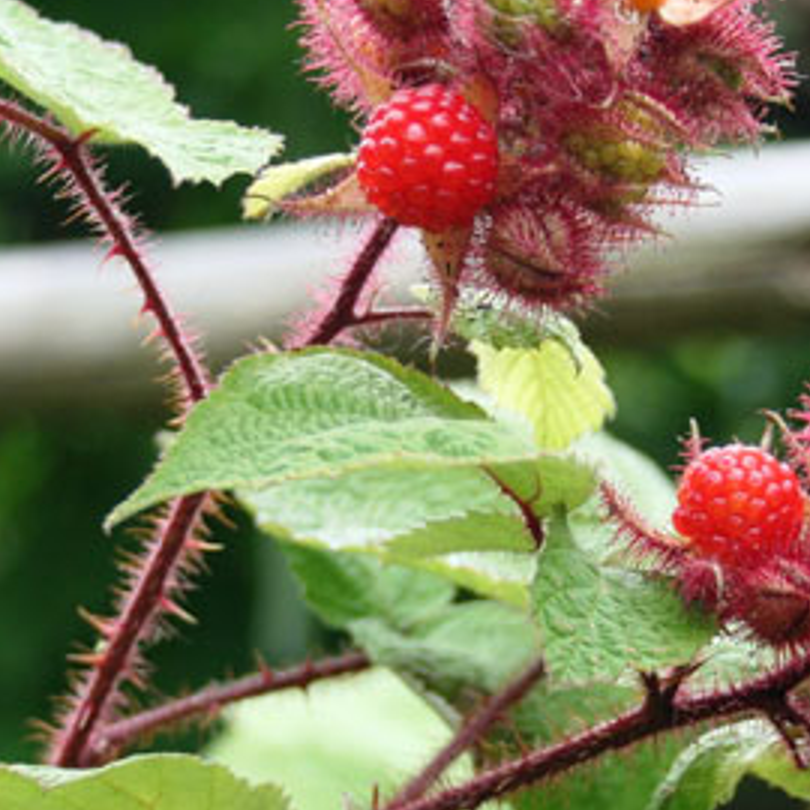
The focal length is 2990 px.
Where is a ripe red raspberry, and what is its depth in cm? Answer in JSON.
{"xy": [427, 160], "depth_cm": 25.4}
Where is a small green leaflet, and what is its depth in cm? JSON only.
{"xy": [364, 457], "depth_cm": 23.7}
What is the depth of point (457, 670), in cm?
31.6
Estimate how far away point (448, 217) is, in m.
0.26
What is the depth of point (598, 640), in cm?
24.7
